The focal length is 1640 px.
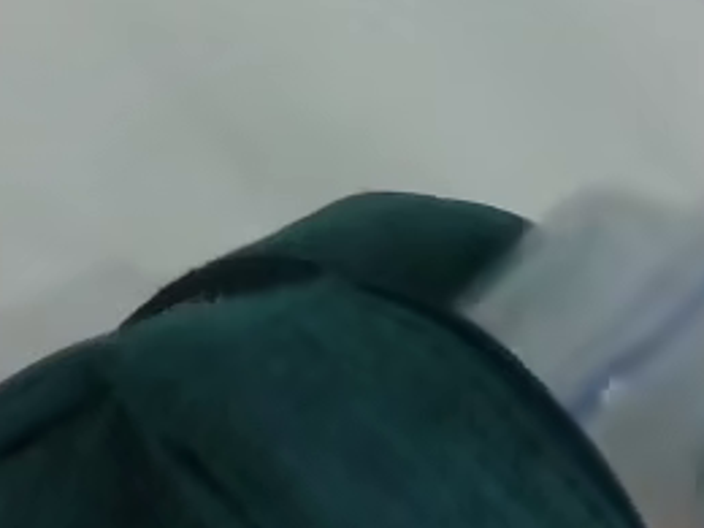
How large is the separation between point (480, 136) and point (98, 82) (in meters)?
0.171

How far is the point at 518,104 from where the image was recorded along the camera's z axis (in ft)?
2.084

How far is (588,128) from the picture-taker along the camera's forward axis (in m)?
0.659

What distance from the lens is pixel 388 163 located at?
0.558m

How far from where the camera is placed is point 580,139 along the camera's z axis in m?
0.650

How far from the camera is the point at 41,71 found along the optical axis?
470 mm

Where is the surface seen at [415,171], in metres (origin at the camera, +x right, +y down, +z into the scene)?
(0.022, -0.032, 0.564)

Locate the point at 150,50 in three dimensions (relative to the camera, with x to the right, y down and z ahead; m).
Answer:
(-0.063, -0.067, 0.509)

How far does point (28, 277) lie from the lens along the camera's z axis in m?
0.422

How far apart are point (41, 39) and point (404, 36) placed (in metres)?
0.174

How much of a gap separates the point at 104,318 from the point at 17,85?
7.8 centimetres

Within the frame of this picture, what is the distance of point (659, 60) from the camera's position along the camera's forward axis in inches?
28.95

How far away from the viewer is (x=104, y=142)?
1.545 feet

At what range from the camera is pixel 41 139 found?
455 mm

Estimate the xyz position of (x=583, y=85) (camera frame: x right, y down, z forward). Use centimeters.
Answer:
(9.4, -7.3, 67.8)
